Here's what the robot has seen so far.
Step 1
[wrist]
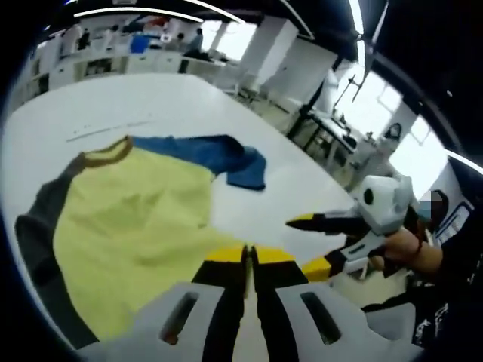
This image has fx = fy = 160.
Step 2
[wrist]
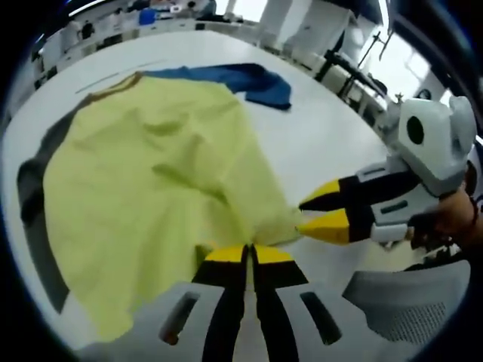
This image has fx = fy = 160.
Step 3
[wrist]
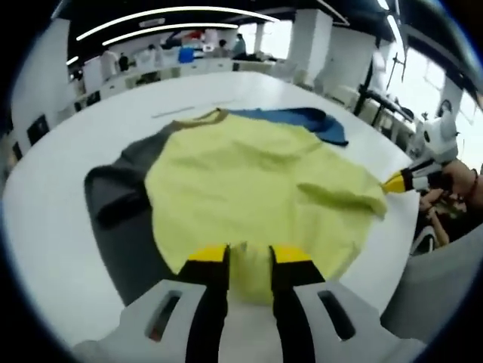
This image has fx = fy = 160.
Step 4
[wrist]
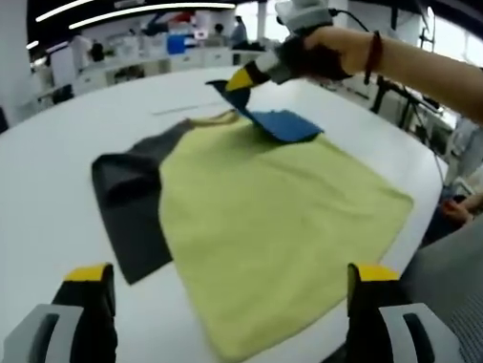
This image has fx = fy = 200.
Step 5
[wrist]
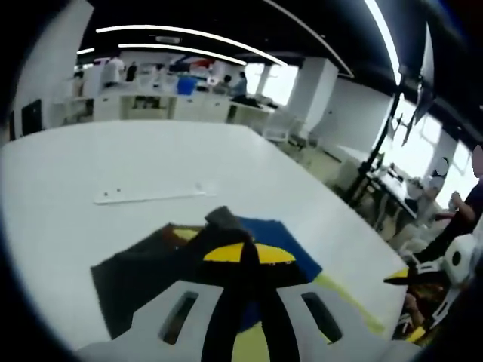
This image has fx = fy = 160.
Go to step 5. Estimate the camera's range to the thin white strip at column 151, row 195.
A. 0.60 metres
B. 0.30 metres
B
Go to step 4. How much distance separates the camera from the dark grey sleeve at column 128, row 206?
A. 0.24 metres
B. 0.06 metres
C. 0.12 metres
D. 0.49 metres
A
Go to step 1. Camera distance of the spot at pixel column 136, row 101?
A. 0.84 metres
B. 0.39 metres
B
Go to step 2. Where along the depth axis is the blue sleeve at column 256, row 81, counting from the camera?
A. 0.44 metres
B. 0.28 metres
B
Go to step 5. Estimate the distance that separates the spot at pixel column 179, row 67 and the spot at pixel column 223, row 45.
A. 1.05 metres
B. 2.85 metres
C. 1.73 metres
C
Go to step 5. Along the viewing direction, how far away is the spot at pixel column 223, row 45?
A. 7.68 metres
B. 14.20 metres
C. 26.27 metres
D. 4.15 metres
D
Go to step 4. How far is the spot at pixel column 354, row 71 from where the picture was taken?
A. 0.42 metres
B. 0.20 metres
B
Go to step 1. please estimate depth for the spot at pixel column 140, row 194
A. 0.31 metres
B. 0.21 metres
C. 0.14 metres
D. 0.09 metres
B
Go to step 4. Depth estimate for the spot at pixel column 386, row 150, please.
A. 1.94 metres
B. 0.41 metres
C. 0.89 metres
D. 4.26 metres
B
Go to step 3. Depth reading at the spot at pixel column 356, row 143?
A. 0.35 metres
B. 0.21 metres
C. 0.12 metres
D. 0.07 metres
A
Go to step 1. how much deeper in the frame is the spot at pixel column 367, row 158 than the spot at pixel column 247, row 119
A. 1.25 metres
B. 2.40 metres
A
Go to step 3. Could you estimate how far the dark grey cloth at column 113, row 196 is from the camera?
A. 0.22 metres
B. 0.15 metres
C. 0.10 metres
B
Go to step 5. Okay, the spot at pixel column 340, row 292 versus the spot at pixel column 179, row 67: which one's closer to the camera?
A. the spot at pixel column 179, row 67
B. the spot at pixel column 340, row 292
B
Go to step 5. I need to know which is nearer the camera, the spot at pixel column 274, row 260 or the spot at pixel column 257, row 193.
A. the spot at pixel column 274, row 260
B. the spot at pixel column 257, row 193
A
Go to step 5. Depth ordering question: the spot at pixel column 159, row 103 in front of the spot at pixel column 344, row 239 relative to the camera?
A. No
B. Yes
A
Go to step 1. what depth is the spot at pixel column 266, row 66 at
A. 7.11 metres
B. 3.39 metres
B
